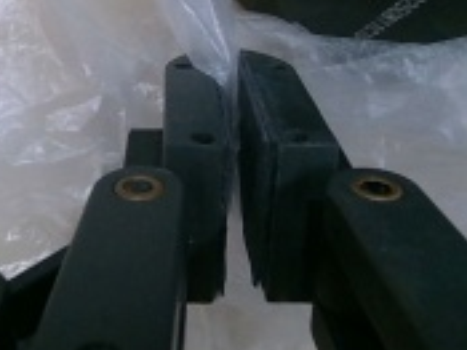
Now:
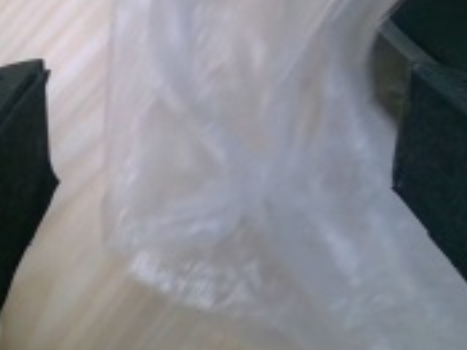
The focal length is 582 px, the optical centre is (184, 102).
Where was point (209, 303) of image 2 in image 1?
out of view
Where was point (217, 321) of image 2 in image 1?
out of view
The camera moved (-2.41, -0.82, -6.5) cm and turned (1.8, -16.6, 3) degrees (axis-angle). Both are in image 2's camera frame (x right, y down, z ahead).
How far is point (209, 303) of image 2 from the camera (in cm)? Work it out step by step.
In image 1: out of view, so can't triangulate
Estimated depth ≈ 17.9 cm
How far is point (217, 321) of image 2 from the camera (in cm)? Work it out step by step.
In image 1: out of view, so can't triangulate
Estimated depth ≈ 17.7 cm
